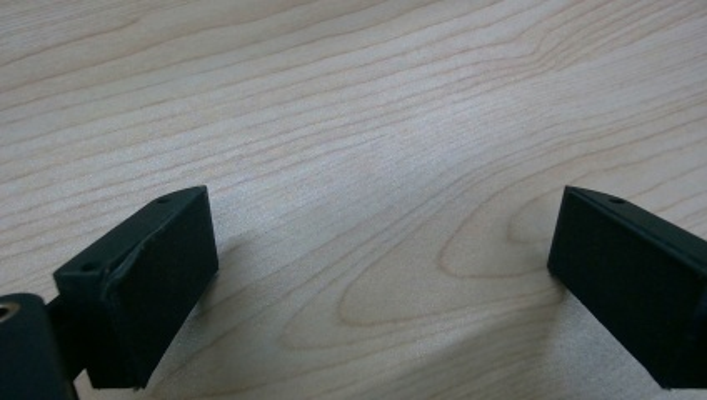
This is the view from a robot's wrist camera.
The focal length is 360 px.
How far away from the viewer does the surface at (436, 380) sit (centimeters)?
Along the camera's viewing axis, the surface at (436, 380) is 8.2 cm out.
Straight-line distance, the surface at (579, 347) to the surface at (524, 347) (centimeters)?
The vector from the surface at (579, 347) to the surface at (524, 347) has a length of 1.3 cm.
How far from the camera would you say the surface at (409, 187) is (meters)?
The range from the camera to the surface at (409, 187) is 0.103 m.
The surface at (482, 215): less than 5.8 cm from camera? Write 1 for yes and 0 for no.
0
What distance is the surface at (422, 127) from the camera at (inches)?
Seen from the camera, the surface at (422, 127) lies at a depth of 4.4 in.
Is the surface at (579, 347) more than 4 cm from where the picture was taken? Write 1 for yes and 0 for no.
1
